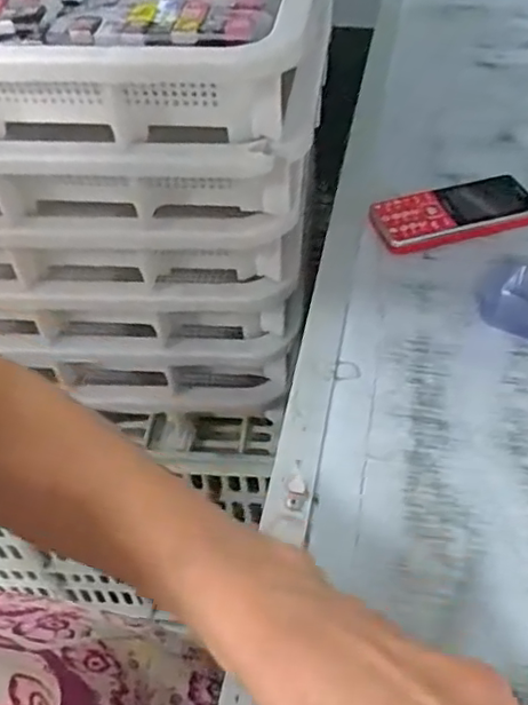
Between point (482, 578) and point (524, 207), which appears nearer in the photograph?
point (482, 578)

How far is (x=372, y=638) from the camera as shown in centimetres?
23.7

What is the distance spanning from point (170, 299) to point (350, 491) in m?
0.24

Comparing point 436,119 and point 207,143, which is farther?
point 436,119

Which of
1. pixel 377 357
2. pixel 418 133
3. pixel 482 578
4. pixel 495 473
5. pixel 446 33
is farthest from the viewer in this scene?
pixel 446 33

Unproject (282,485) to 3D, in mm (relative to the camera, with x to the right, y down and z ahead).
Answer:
(10, 73, 374)

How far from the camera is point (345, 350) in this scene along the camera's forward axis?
43.5 centimetres

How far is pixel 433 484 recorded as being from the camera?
0.37 m

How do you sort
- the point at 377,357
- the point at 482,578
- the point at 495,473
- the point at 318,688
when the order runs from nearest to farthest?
the point at 318,688
the point at 482,578
the point at 495,473
the point at 377,357

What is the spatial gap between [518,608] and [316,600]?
0.416 ft

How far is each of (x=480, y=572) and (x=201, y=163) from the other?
0.948 feet

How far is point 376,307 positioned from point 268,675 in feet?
0.92

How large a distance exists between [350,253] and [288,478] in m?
0.20

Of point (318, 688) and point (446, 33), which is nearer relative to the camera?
point (318, 688)

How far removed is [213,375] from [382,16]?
0.48m

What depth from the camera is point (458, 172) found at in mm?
567

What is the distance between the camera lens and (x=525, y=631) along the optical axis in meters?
0.31

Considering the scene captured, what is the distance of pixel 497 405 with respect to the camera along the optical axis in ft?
1.32

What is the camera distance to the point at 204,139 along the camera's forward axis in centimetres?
44.6

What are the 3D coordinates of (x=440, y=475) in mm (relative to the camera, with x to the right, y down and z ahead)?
(97, 67, 372)

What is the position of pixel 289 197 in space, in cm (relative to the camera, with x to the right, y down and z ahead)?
(1.8, -10.8, 47.9)

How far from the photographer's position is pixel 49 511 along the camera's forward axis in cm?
30.2

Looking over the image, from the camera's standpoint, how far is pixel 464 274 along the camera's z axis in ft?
1.55
